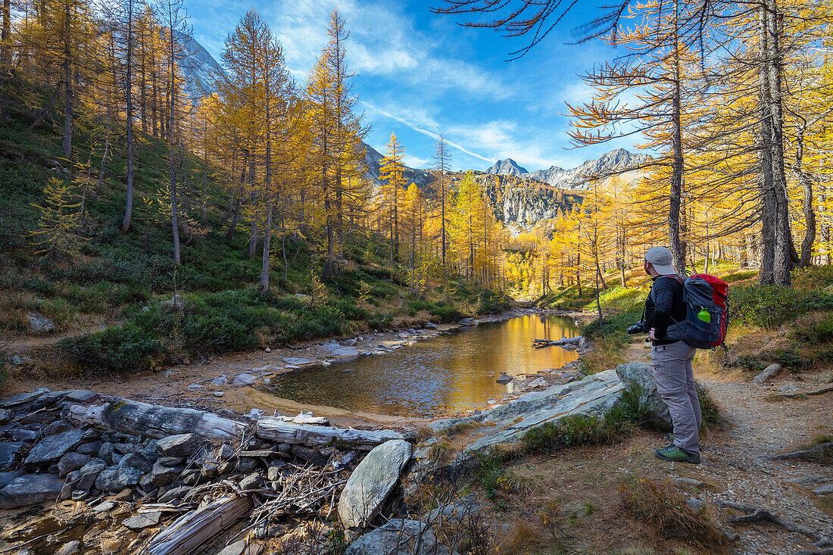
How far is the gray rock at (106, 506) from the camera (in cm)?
428.5
